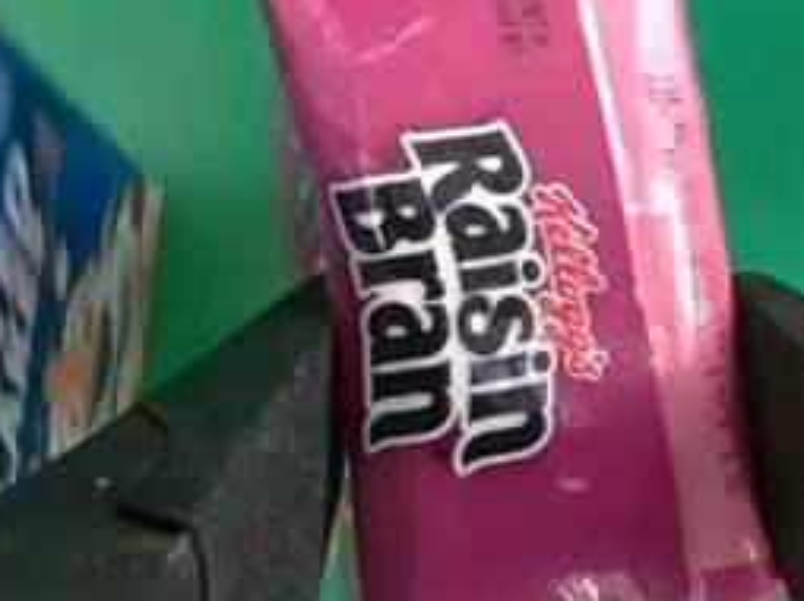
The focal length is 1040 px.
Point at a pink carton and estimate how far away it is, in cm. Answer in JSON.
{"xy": [489, 77], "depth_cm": 9.4}
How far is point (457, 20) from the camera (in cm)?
9.5
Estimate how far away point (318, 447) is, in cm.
8.6
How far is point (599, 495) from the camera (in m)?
0.090
